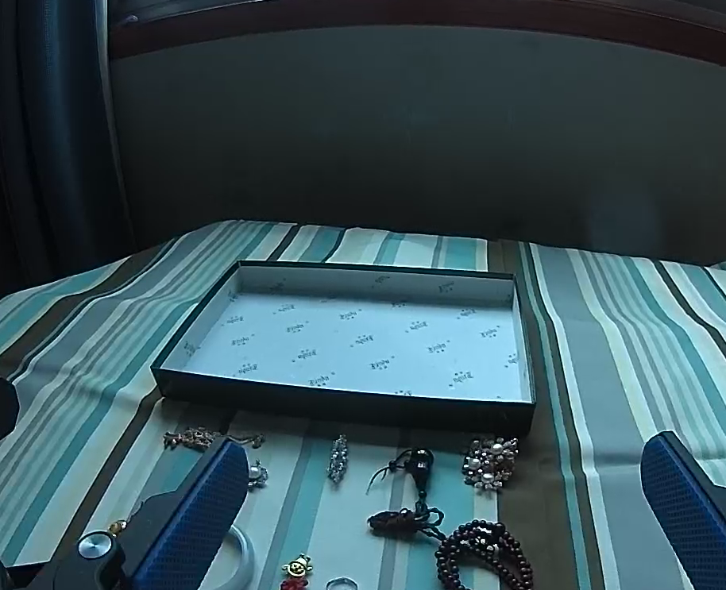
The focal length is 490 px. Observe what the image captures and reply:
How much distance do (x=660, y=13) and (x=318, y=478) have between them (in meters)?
0.964

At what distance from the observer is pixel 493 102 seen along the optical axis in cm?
83.3

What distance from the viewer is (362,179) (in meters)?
0.967

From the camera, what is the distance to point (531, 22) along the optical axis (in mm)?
739

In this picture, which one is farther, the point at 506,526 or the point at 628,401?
the point at 628,401

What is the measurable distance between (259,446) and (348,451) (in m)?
0.073

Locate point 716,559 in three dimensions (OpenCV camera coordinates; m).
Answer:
(0.061, 0.048, 0.060)

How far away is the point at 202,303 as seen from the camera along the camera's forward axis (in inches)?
19.95

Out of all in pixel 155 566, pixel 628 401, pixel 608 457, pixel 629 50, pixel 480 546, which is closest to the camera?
pixel 155 566

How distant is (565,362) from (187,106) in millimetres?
921

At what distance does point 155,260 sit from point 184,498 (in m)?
0.717

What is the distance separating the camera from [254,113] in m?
0.945

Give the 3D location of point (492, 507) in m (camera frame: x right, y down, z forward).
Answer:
(0.087, 0.149, 0.308)

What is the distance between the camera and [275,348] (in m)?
0.486

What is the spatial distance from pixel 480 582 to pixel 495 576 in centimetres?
1.1

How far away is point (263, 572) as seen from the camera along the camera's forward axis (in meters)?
0.276

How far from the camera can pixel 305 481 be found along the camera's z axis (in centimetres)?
34.1

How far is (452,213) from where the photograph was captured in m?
0.960

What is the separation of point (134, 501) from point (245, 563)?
0.113 metres

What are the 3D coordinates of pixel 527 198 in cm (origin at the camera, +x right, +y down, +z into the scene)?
(31.9, -19.2, 90.9)

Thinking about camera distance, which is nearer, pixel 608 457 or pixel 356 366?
pixel 608 457

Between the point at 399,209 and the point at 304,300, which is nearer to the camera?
the point at 304,300

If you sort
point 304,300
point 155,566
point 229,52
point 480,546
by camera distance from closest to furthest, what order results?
point 155,566 < point 480,546 < point 304,300 < point 229,52
